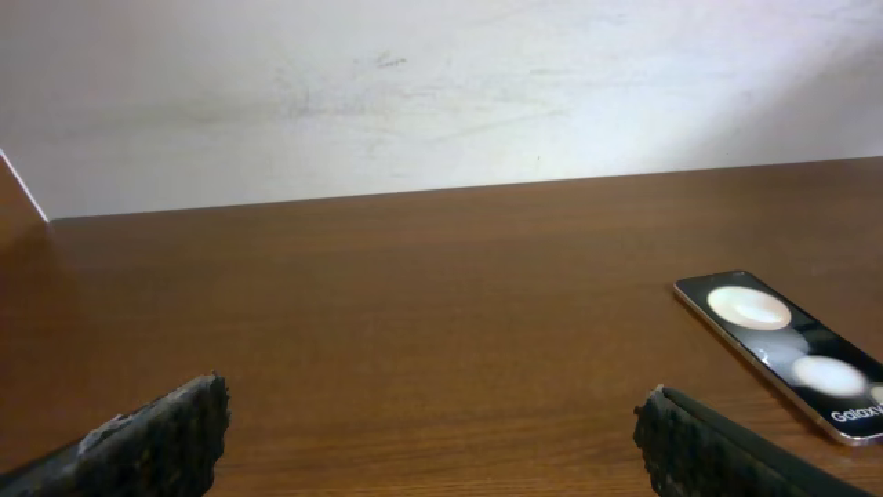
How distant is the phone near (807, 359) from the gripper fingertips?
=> approximately 32.7 centimeters
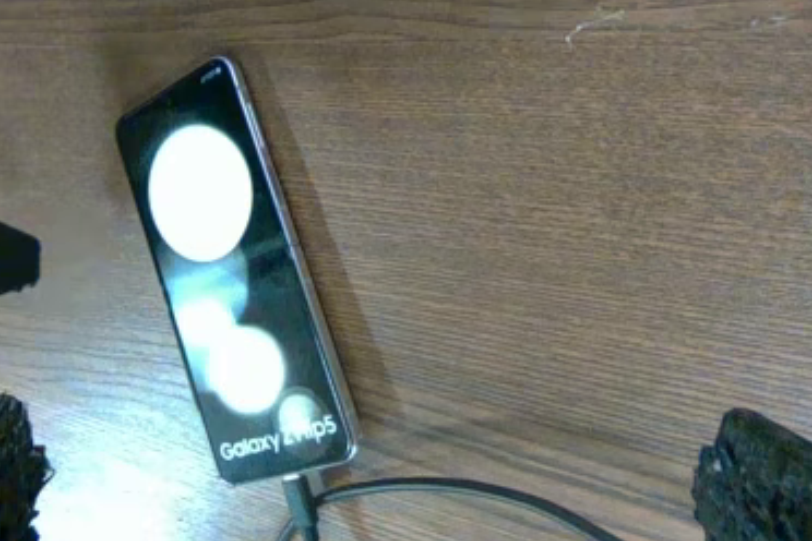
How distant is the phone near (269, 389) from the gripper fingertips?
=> approximately 19.1 centimeters
